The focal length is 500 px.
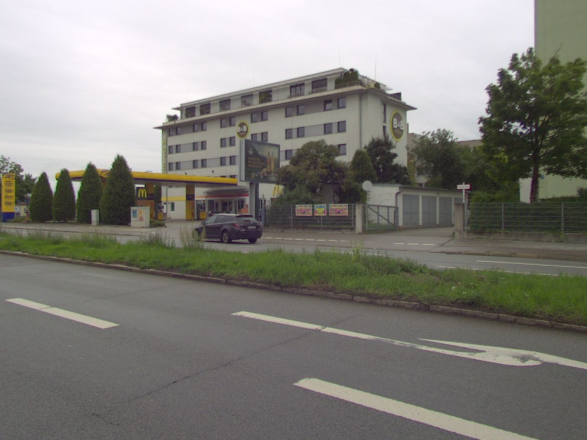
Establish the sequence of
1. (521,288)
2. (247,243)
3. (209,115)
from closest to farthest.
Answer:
(521,288), (247,243), (209,115)

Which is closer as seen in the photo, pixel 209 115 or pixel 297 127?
pixel 297 127

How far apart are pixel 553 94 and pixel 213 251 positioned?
16527 millimetres

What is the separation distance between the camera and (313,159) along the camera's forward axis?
110ft

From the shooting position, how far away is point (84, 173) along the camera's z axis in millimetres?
51235

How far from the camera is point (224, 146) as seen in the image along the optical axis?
75.1 m

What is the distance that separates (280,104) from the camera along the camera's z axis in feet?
214

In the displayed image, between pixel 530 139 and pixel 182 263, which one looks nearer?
pixel 182 263

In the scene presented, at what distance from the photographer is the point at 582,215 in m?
21.6

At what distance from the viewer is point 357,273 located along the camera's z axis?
835 centimetres

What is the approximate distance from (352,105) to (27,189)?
141 feet

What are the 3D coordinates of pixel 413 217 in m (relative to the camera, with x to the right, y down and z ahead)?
(7.99, -0.23, 34.26)

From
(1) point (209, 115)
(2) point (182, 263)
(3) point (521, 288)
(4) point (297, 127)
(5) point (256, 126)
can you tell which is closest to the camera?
(3) point (521, 288)

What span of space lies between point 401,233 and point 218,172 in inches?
1869

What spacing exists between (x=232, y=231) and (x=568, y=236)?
14476mm

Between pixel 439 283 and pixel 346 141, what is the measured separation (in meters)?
52.9

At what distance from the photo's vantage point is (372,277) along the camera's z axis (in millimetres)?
8226

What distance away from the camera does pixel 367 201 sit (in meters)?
34.0

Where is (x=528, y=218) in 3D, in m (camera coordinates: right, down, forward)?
(10.38, -0.11, 23.02)

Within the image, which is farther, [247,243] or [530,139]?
[247,243]

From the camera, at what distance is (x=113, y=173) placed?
4341 cm

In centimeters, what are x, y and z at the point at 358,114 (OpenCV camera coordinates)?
(756, -1199, 5838)

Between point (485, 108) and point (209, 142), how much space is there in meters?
53.3
